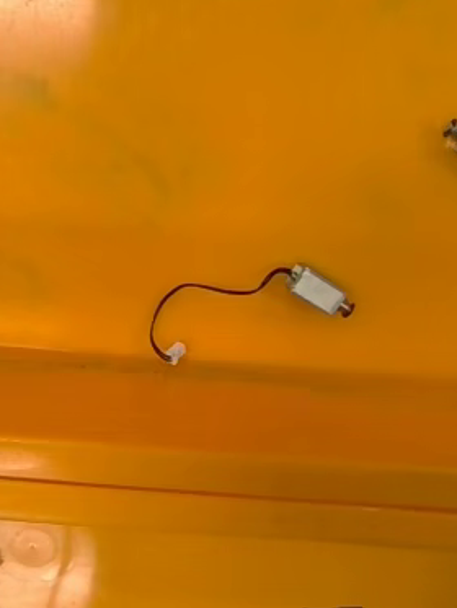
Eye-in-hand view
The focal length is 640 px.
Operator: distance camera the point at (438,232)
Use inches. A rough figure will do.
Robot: 10 inches.
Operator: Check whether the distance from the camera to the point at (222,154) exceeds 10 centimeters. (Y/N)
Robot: Y
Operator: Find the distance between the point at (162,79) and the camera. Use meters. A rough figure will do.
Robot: I'd say 0.23 meters.
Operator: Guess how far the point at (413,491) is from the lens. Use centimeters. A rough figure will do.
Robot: Roughly 21 centimeters from the viewpoint.
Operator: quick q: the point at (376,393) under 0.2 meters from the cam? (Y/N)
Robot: N
